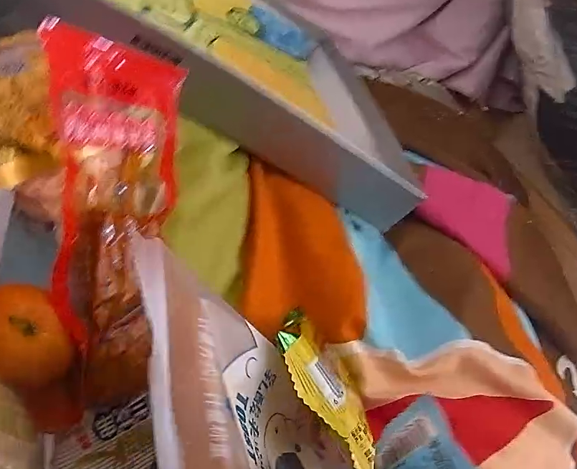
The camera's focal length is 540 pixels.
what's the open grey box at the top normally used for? holding or storing things
How far from the spot at pixel column 449, row 253 is the small orange mandarin seen at column 20, row 332? I'd say 29.1 centimeters.
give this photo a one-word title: snacks
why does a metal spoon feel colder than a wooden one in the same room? metal conducts heat away from your hand faster than wood does.
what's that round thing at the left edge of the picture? it's an orange citrus fruit, like a mandarin.
